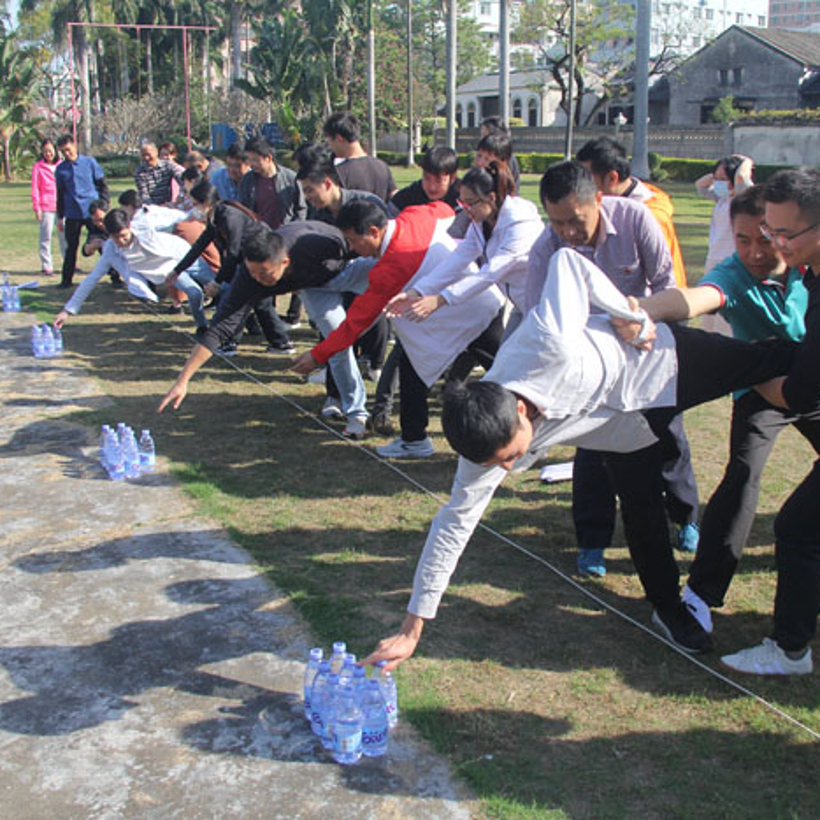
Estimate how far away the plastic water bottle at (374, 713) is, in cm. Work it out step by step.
Endpoints: (375, 678), (375, 757)
True span ≈ 26.0 cm
Apparent span = 757 - 678 = 79 px
Focal length ≈ 960 px
Distance from the camera = focal length · true span / apparent span = 960 · 26.0 / 79 = 315.9 cm
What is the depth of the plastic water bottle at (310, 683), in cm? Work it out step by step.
Endpoints: (321, 648), (305, 719)
True span ≈ 25.6 cm
Apparent span = √((321 - 305)² + (719 - 648)²) = 73 px
Distance from the camera = focal length · true span / apparent span = 960 · 25.6 / 73 = 336.7 cm
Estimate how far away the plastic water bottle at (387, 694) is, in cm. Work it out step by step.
Endpoints: (378, 667), (392, 729)
True span ≈ 21.8 cm
Apparent span = √((392 - 378)² + (729 - 667)²) = 64 px
Distance from the camera = focal length · true span / apparent span = 960 · 21.8 / 64 = 327.0 cm
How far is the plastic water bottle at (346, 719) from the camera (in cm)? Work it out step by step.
Endpoints: (347, 676), (344, 764)
True span ≈ 29.0 cm
Apparent span = √((347 - 344)² + (764 - 676)²) = 88 px
Distance from the camera = focal length · true span / apparent span = 960 · 29.0 / 88 = 316.4 cm
